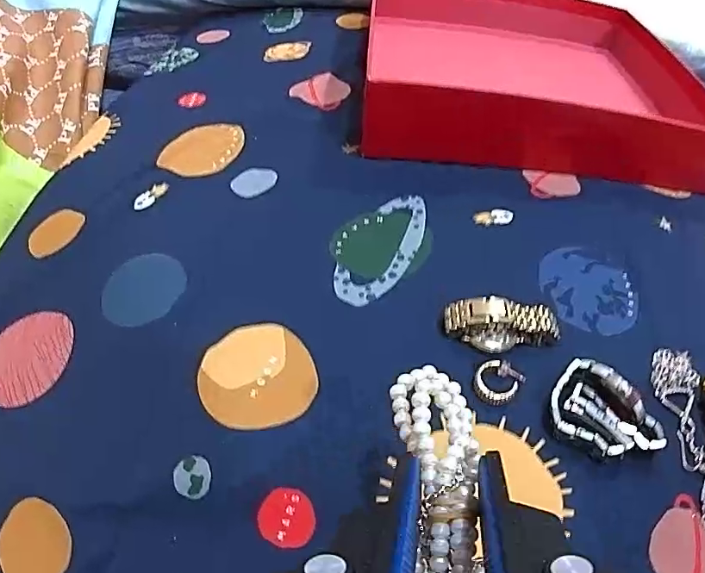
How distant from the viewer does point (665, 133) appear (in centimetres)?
25.9

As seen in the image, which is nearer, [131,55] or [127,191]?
[127,191]

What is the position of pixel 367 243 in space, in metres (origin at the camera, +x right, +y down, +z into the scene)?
(0.007, -0.020, 0.245)

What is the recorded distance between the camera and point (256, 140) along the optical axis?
0.30 metres

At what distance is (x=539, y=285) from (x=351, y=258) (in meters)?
0.09

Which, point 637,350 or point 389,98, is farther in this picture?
point 389,98

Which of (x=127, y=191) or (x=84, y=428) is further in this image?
(x=127, y=191)

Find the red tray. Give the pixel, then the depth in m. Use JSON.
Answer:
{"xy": [533, 71], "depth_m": 0.385}

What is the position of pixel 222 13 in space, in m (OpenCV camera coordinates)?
(-0.136, -0.266, 0.462)

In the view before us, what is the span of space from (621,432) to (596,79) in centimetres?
33.5

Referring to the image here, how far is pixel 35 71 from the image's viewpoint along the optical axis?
0.35 meters

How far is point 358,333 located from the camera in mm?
211

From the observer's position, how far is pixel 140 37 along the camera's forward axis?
477 mm

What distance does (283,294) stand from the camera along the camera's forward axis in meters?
0.22

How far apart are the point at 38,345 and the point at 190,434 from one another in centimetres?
8.8

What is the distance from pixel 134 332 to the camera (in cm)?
20.9

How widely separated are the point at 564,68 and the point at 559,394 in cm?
32.5

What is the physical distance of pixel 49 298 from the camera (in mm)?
220

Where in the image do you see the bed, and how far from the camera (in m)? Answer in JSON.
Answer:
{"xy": [120, 304], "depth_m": 0.218}
